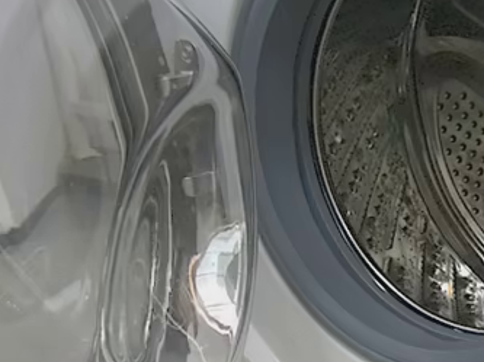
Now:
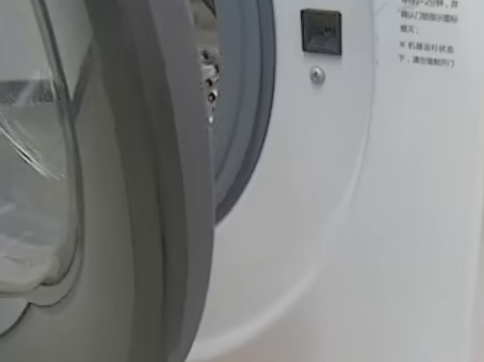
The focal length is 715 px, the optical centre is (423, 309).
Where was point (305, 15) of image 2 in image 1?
out of view
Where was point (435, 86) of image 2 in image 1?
out of view
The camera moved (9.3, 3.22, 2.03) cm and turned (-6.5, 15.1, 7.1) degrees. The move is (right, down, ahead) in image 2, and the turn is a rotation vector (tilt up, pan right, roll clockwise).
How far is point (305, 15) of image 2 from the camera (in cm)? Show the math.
Same point in image 1: out of view, so can't triangulate
Estimated depth ≈ 36.4 cm
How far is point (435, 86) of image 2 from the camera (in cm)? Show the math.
Same point in image 1: out of view, so can't triangulate
Estimated depth ≈ 34.5 cm
